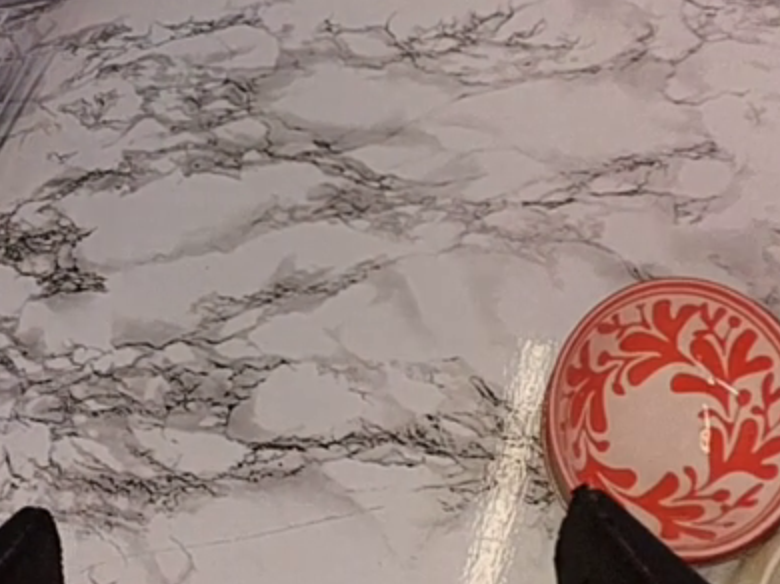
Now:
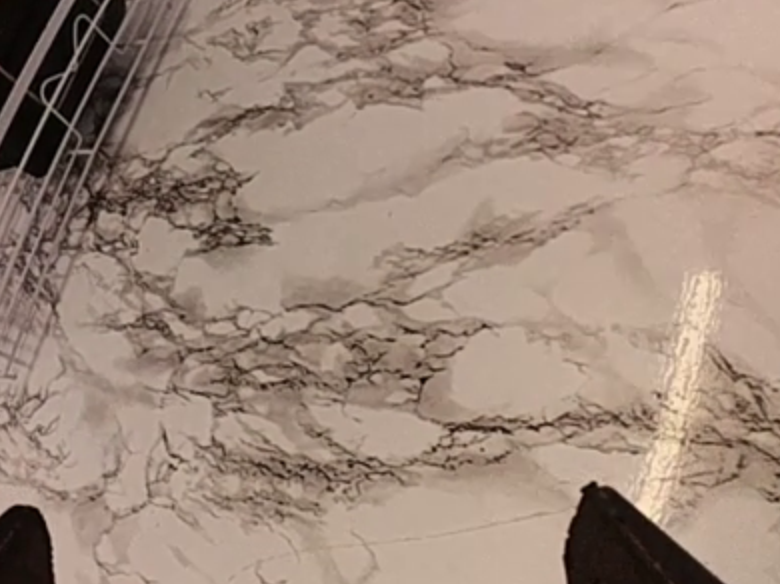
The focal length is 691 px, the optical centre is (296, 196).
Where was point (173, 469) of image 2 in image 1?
[14, 487]
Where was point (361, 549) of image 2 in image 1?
[179, 552]
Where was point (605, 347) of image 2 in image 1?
[384, 378]
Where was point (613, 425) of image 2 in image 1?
[391, 442]
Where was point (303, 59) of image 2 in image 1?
[141, 129]
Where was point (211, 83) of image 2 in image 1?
[59, 146]
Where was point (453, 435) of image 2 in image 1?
[255, 452]
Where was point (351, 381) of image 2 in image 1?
[169, 408]
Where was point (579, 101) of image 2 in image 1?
[373, 174]
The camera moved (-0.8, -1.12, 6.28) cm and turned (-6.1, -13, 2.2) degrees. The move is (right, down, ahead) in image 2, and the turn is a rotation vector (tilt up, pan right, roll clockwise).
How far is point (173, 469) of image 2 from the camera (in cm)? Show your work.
Same point in image 1: (14, 487)
Lens distortion: too large to triangulate
Estimated depth ≈ 38.2 cm
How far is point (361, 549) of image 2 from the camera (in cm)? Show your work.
Same point in image 1: (179, 552)
Lens distortion: too large to triangulate
Estimated depth ≈ 30.0 cm
